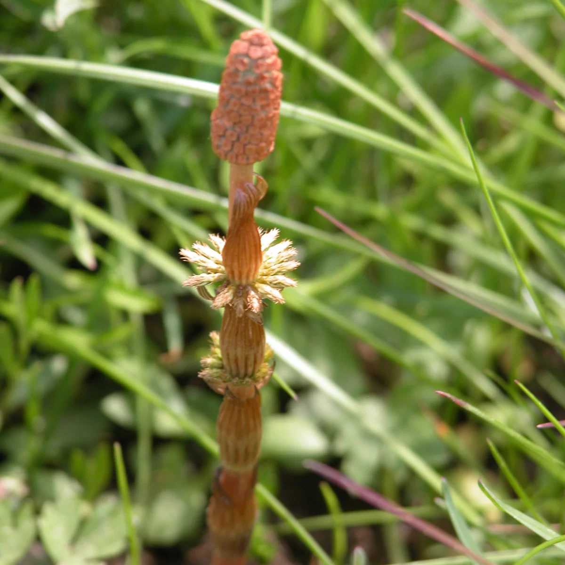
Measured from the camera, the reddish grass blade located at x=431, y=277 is 8.2 inches away.
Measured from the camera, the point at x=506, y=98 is 12.0 inches away.
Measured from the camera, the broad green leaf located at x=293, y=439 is 9.4 inches away.
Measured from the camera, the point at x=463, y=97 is 10.4 inches away.
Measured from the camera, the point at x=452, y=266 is 11.5 inches away.
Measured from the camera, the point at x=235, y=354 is 6.1 inches away.
